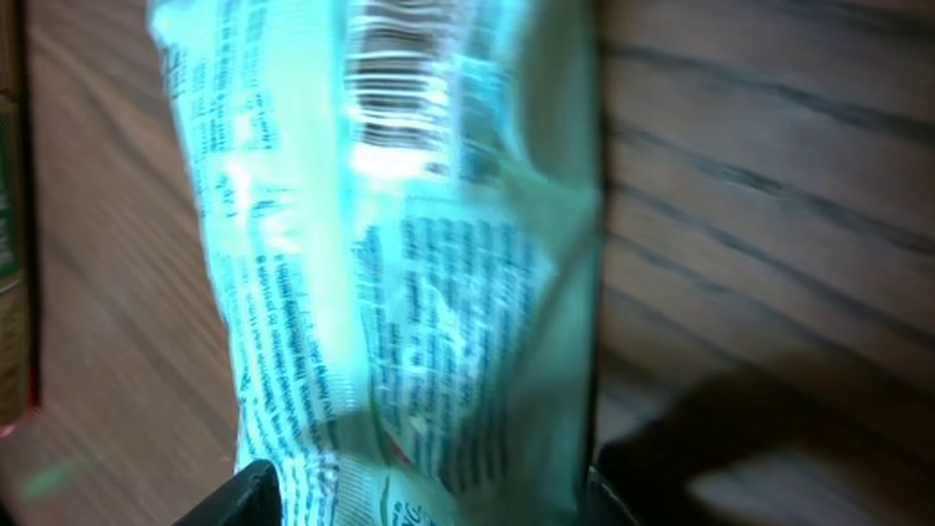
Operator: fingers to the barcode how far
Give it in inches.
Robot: Looks like 2.7 inches.
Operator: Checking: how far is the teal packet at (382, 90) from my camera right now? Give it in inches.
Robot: 2.8 inches.
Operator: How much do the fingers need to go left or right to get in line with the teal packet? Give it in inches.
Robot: Something like 0.2 inches left.
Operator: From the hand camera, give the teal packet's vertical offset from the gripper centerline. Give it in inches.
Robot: Moving 2.5 inches up aligns it.
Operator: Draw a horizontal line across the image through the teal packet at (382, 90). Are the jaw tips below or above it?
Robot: The jaw tips appear below the teal packet at (382, 90) in the image.
